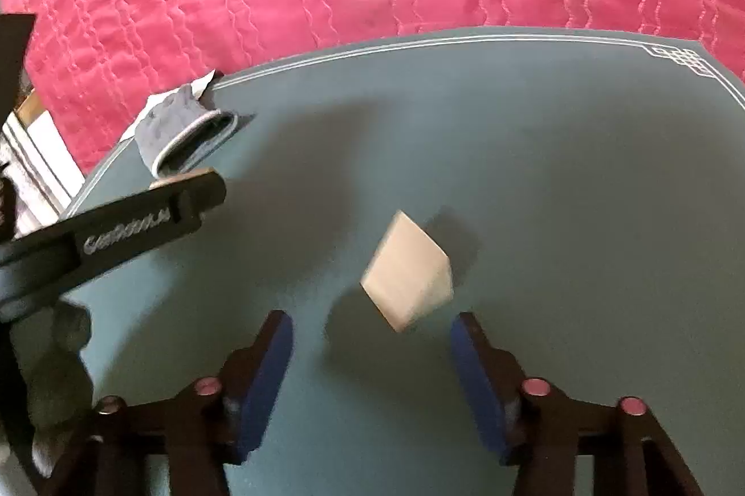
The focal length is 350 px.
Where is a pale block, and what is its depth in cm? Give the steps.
Pixel: (408, 273)
Edges: (382, 240), (432, 309)
Apparent size = √((432 - 382)² + (309 - 240)²) = 85 px
Real size ≈ 3.3 cm
Distance from the camera = focal length × real size / apparent size = 350 × 3.3 / 85 = 13.6 cm
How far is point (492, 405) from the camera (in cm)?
7.3
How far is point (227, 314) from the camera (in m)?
0.16
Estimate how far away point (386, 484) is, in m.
0.10
